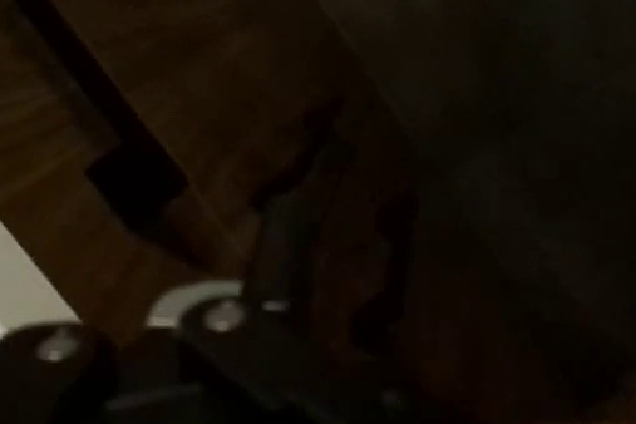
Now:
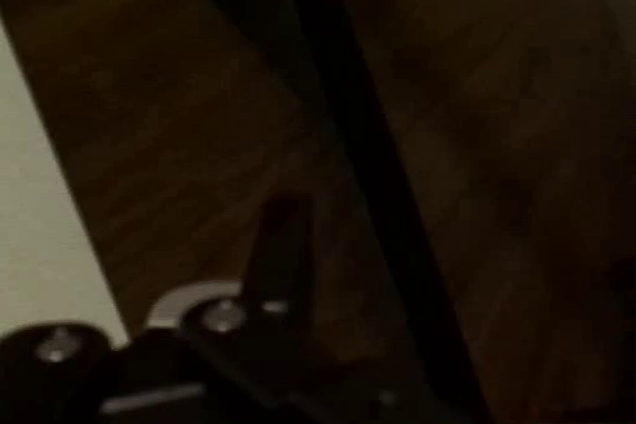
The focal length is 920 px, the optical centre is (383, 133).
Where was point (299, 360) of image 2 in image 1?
on the gripper
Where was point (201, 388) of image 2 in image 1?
on the gripper
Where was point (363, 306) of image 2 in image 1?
[35, 71]
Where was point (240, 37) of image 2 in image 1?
out of view
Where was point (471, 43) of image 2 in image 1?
out of view
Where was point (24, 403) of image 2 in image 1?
on the gripper
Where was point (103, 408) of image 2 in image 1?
on the gripper
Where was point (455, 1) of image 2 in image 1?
out of view
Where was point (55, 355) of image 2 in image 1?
on the gripper
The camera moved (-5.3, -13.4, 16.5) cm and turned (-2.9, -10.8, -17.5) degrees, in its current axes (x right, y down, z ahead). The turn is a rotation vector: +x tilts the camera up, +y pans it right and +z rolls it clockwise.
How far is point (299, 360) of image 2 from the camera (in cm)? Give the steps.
In image 1: it moves with the camera, so can't triangulate
Depth by eye ≈ 10.7 cm
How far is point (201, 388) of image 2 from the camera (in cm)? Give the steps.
In image 1: it moves with the camera, so can't triangulate
Depth by eye ≈ 11.1 cm
